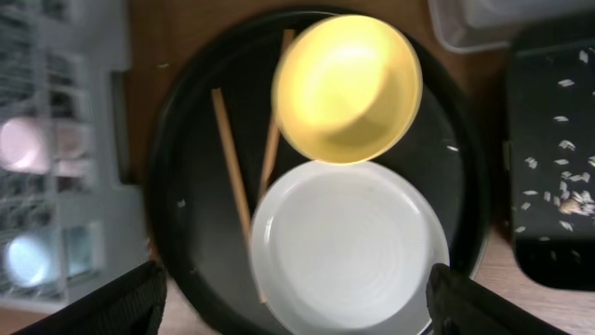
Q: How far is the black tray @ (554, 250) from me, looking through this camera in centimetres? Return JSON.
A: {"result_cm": 23.8}
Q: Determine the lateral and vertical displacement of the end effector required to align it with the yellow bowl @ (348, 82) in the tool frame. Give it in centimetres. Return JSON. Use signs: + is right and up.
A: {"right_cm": 4.9, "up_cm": 2.5}
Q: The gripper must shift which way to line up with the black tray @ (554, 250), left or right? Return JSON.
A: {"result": "right"}
